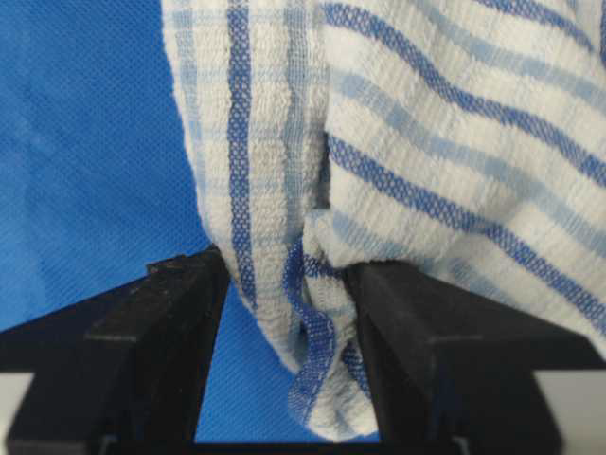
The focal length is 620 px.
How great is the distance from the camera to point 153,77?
171 mm

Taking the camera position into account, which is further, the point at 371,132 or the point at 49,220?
the point at 49,220

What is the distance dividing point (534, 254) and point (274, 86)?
0.077 metres

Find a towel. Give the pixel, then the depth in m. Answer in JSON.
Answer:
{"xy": [425, 141], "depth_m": 0.147}

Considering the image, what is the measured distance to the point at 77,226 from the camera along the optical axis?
174 mm

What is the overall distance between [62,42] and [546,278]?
0.473 ft

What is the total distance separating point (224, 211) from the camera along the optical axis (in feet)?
0.515

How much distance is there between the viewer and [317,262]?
15.5 centimetres

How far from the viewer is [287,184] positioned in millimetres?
154

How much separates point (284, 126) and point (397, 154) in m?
0.028

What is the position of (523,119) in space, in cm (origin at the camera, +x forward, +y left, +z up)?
(15.2, -5.5, 2.9)

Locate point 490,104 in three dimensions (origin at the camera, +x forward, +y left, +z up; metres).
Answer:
(0.151, -0.047, 0.032)

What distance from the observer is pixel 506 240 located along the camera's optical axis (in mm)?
156

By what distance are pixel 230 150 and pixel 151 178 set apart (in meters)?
0.033

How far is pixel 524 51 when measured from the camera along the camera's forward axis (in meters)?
0.151

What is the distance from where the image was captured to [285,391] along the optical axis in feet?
0.590
